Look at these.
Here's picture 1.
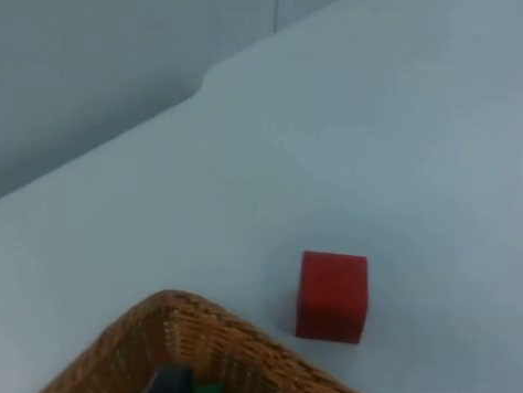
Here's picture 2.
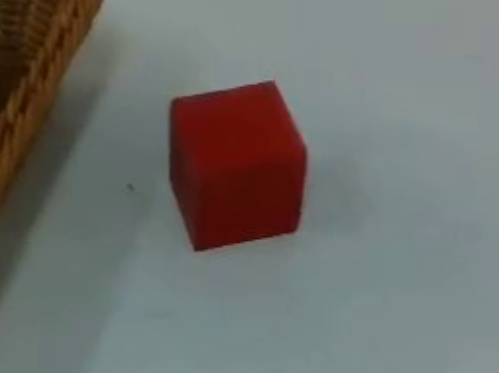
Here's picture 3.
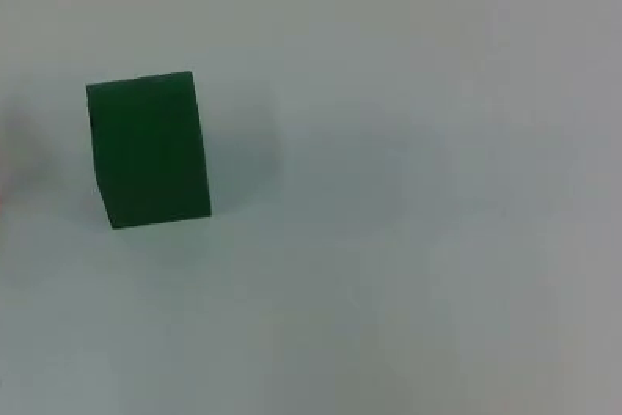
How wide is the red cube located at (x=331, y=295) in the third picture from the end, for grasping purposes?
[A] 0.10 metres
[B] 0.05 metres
[B] 0.05 metres
